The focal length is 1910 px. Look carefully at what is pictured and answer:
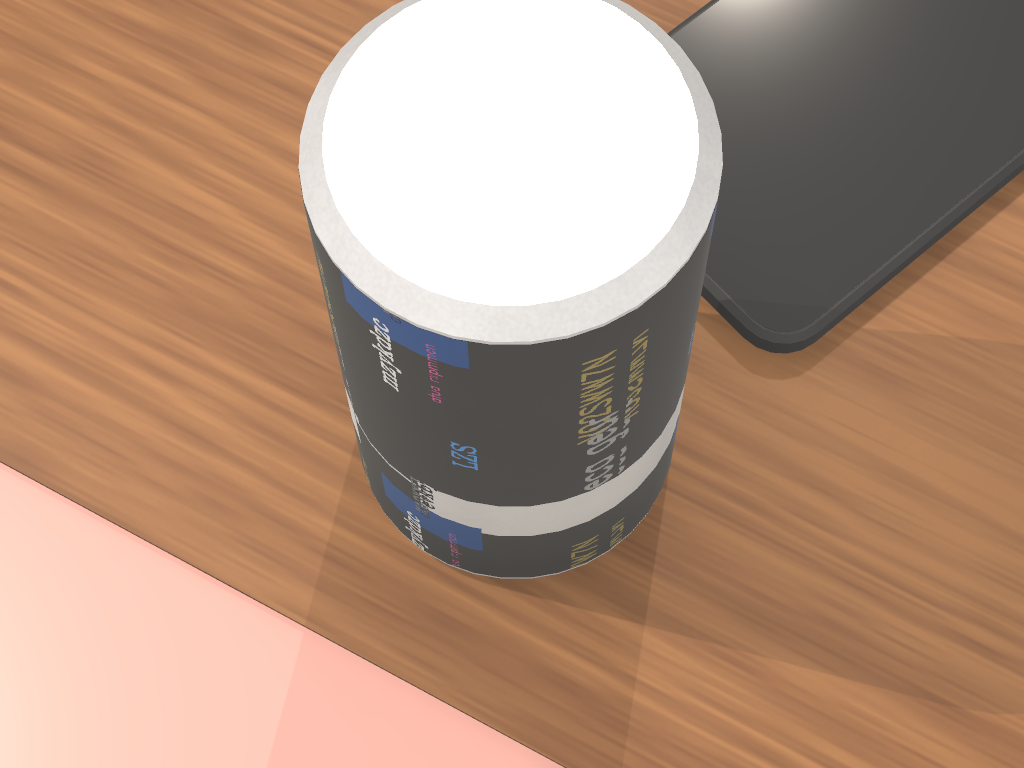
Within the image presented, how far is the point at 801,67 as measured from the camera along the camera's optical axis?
432mm

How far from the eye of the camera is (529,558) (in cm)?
37.6

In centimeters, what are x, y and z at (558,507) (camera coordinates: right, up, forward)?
(0.9, -2.3, 35.2)

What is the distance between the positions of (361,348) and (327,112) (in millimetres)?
40

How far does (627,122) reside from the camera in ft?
0.966

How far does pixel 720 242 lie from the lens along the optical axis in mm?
414

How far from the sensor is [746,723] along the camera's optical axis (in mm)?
380

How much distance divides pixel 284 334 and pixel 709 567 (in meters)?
0.105

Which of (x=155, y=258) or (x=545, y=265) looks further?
(x=155, y=258)

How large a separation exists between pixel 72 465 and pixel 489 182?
0.152 meters

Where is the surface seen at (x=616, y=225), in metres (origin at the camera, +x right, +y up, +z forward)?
(0.016, 0.024, 0.287)

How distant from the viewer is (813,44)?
0.434 m

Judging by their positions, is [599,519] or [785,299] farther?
[785,299]

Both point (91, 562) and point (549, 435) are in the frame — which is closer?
point (549, 435)

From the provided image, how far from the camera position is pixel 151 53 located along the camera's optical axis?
44.5 cm

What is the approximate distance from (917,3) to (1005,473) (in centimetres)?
11.3

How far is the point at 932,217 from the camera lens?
1.366 feet

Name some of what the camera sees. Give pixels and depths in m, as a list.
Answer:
- can (512, 267): 0.285 m
